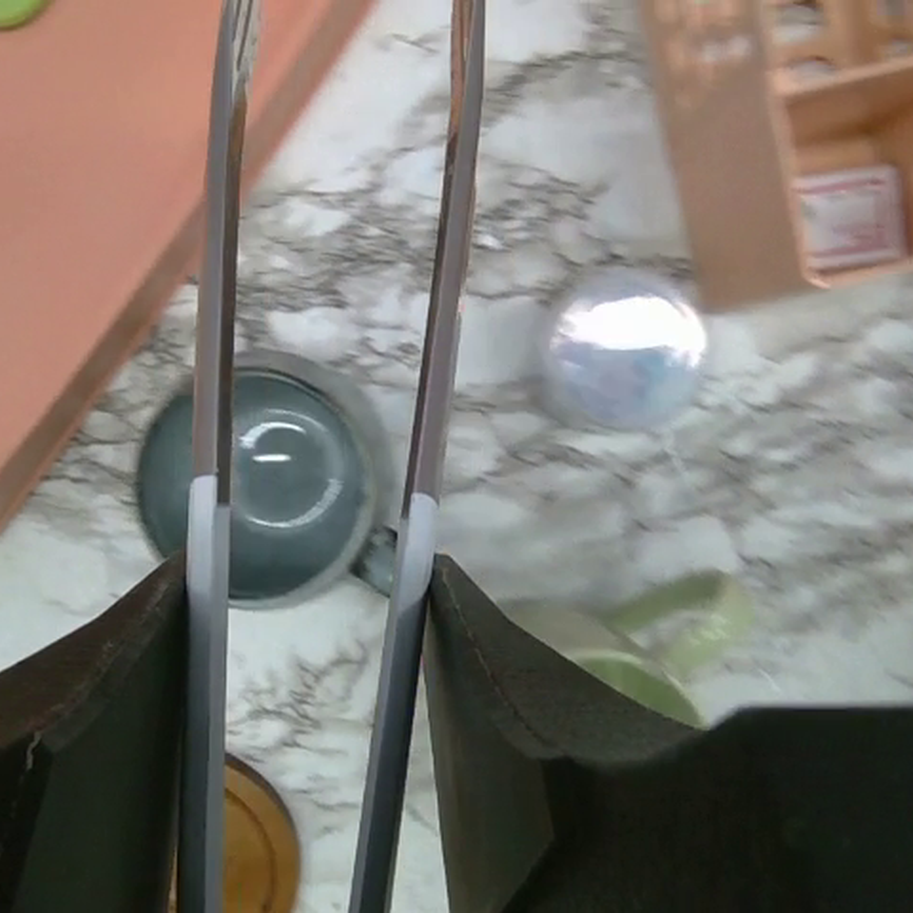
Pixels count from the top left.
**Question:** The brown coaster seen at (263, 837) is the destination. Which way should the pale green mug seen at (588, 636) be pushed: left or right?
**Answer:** Left

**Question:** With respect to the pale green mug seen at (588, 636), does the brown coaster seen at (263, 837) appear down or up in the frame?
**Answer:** Down

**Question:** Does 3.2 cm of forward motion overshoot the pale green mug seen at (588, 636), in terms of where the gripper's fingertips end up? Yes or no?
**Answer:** No

